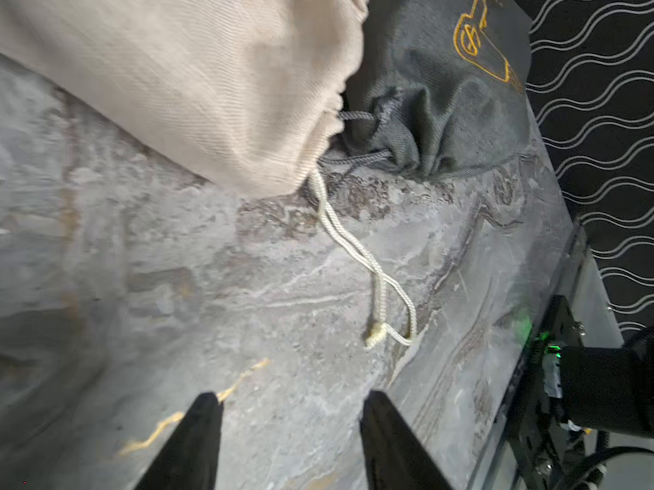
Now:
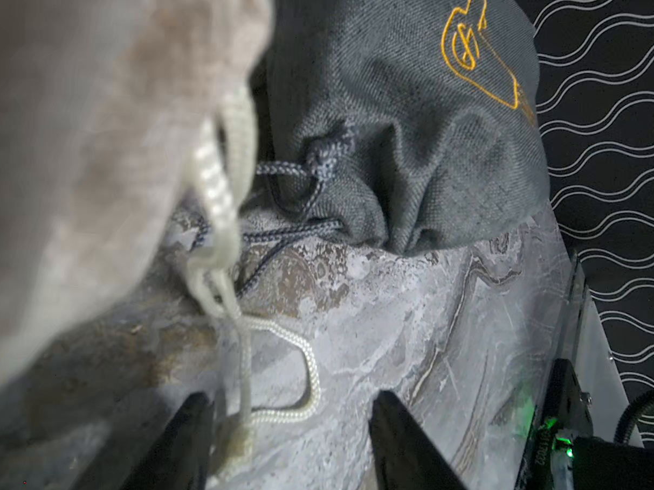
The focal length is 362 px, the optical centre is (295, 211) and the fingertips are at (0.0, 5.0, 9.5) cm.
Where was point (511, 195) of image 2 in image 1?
[499, 135]
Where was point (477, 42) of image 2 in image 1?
[479, 36]
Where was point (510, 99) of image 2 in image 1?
[503, 75]
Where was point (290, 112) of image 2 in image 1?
[363, 82]
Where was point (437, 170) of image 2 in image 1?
[451, 118]
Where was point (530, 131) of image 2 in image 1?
[516, 96]
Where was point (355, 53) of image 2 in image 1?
[400, 47]
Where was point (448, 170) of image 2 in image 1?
[458, 118]
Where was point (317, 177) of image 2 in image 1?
[380, 120]
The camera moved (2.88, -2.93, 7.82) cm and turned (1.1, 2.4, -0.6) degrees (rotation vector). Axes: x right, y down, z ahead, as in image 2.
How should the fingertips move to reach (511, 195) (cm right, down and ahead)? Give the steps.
Match in image 1: (499, 135)
Lens distortion: small, but non-square pixels can throw off triangulation
Depth ≈ 13.1 cm
Right of the camera = (x − centre x) × depth / focal length = (511 − 295) × 13.1 / 362 = 7.8 cm
Down from the camera = (y − centre y) × depth / focal length = (195 − 211) × 13.1 / 362 = -0.6 cm
From the fingertips = (right, down, depth) − fingertips = (7.8, -0.6, 13.1) − (0.0, 5.0, 9.5) = (7.8, -5.6, 3.6) cm
Between the fingers? no
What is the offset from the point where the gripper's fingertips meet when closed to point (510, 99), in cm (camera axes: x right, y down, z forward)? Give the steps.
Match in image 1: (503, 75)
Lens distortion: small
Corrected for the turn = (503, 75) rotated by (-1.1, -2.4, 0.6) degrees = (483, 88)
Parallax in x = 483 − 510 = -27 px
Pixels from centre = 483 − 295 = 188 px
Depth = (focal length × move right − pixels from centre × move ahead) / parallax = (362 × 2.88 − 188 × 7.82) / (-27) = (1042.56 − 1470.16) / (-27) = -427.6 / (-27) = 15.8 cm
Right of the camera ≈ 9.4 cm
Down from the camera ≈ -4.6 cm
From the fingertips = (right, down, depth) − fingertips = (9.4, -4.6, 15.8) − (0.0, 5.0, 9.5) = (9.4, -9.6, 6.3) cm
Between the fingers? no
